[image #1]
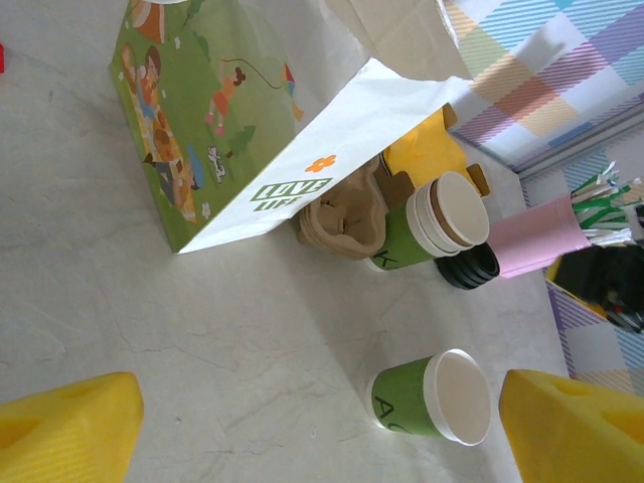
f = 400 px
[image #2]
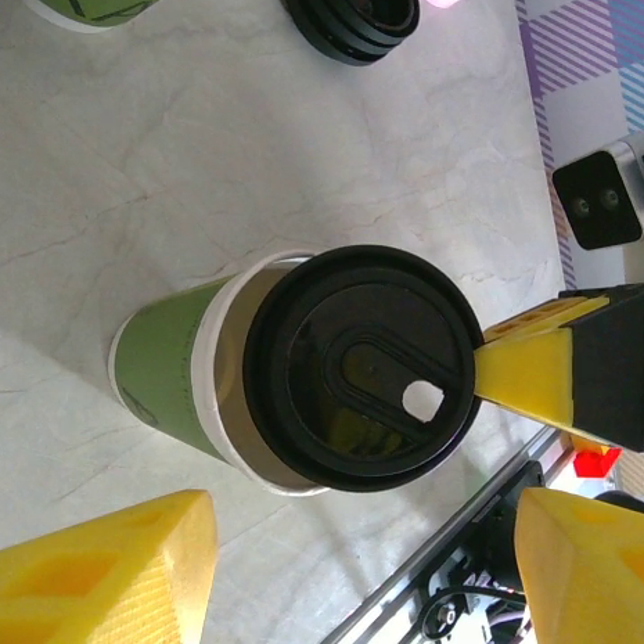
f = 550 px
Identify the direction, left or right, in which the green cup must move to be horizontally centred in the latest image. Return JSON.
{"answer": "right"}
